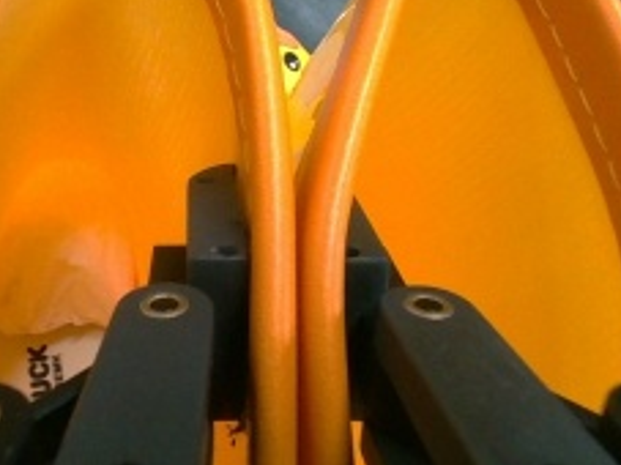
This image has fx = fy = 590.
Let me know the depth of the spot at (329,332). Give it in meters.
0.084 m
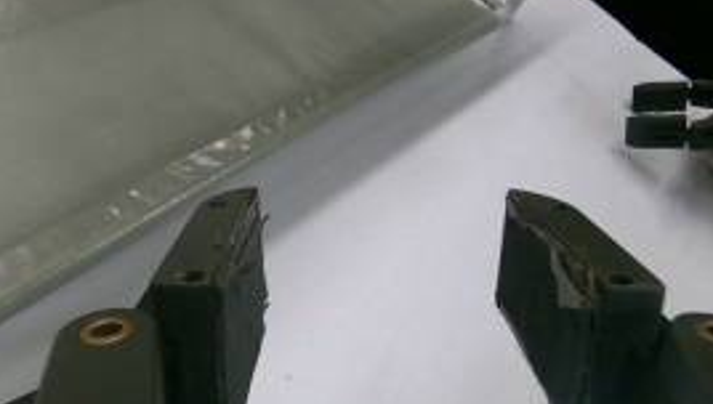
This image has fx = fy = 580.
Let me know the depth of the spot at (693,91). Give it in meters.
0.473 m
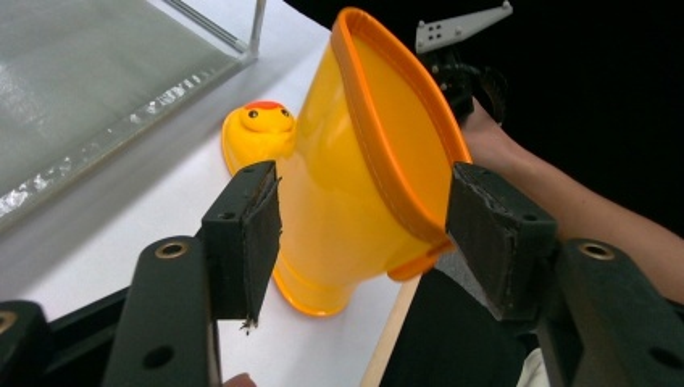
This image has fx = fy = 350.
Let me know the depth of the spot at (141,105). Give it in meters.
0.328 m
